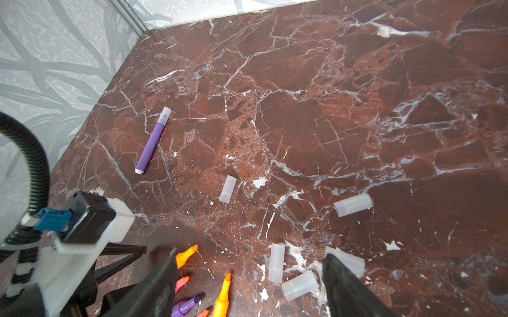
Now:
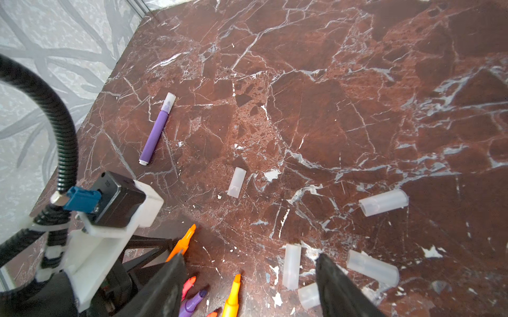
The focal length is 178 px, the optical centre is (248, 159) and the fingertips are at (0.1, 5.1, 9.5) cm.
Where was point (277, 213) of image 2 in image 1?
[264, 216]
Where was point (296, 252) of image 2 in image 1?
[280, 251]
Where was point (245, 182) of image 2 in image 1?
[235, 189]
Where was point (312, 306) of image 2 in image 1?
[293, 297]
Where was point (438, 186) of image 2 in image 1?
[396, 190]
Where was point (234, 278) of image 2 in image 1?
[224, 277]
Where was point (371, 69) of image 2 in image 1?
[343, 91]
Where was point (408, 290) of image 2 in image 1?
[373, 279]
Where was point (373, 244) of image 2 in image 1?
[346, 241]
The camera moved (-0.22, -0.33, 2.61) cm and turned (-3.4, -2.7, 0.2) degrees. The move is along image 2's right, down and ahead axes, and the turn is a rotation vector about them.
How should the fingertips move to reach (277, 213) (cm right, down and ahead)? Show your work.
Same point in image 1: (264, 216)
Lens distortion: small
Corrected for the turn = (264, 216) rotated by (3.4, 2.7, -0.2) degrees = (272, 205)
Parallax in y = 205 - 213 = -8 px, too small to triangulate
Estimated depth ~ 20.9 cm
Right of the camera ~ 3.5 cm
Down from the camera ~ 5.9 cm
Offset = (right, down, depth) - fingertips = (3.5, 5.9, 20.9) - (0.1, 5.1, 9.5) = (3.4, 0.8, 11.4) cm
Would the fingertips close on that exact spot? no
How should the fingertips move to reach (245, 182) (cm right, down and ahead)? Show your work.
Same point in image 1: (235, 189)
Lens distortion: small
Corrected for the turn = (235, 189) rotated by (3.4, 2.7, -0.2) degrees = (244, 178)
Parallax in y = 178 - 182 = -4 px, too small to triangulate
Estimated depth ~ 23.8 cm
Right of the camera ~ -0.4 cm
Down from the camera ~ 2.8 cm
Offset = (right, down, depth) - fingertips = (-0.4, 2.8, 23.8) - (0.1, 5.1, 9.5) = (-0.5, -2.3, 14.3) cm
Would the fingertips close on that exact spot? no
